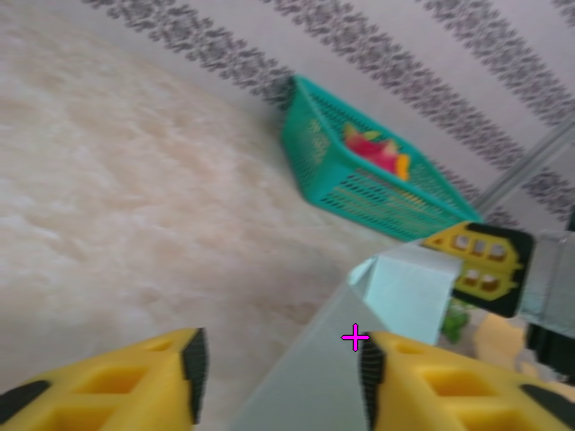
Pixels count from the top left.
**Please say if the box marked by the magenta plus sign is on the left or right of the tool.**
The answer is right.

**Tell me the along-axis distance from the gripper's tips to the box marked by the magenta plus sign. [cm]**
3.5 centimeters.

